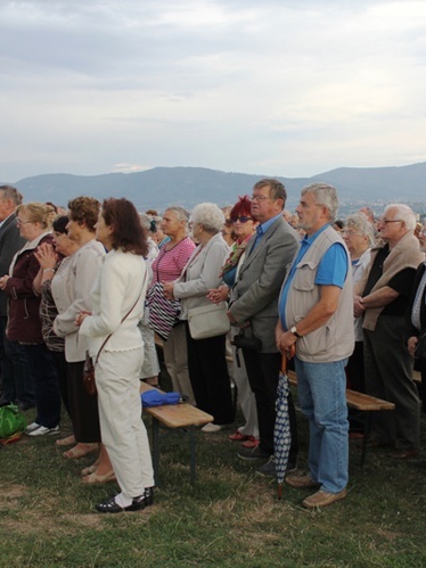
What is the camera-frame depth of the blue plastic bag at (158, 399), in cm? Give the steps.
Opposite edges: (140, 400), (180, 396)
Actual span parallel to the image plane ≈ 31.8 cm
Span in pixels = √((180 - 140)² + (400 - 396)²) = 40 px
Focal length ≈ 660 px
Distance = focal length · actual span / span in pixels = 660 · 31.8 / 40 = 524.7 cm
